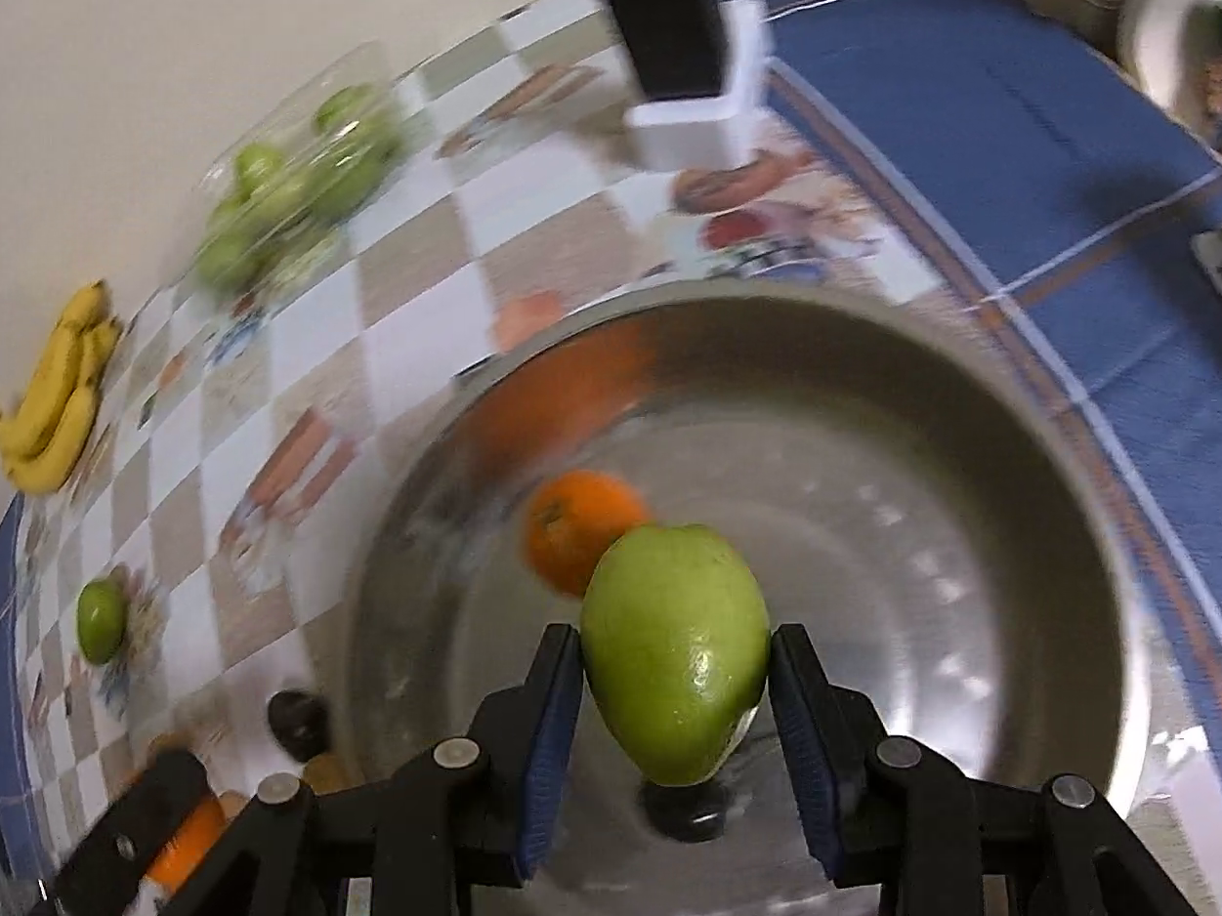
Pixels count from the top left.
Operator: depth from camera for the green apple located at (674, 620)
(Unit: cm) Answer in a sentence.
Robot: Its depth is about 10.6cm.
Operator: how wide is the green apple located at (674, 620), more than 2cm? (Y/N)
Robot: Y
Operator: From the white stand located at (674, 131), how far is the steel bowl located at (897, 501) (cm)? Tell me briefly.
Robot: Roughly 17.1cm in a straight line.
